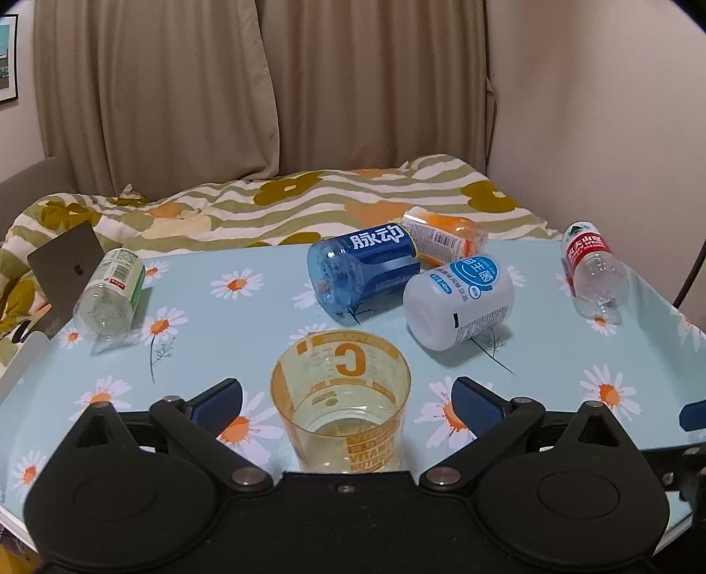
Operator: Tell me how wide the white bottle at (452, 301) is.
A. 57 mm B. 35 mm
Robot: A
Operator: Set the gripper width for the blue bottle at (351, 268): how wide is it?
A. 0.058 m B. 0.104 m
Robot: A
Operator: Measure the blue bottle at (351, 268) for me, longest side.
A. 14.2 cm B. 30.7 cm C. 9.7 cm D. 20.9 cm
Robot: C
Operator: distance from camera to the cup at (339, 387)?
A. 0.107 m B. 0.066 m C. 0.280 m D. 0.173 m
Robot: D
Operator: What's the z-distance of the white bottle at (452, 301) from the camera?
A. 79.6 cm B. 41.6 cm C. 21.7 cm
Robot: C
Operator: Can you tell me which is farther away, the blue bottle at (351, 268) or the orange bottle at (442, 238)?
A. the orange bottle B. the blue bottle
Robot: A
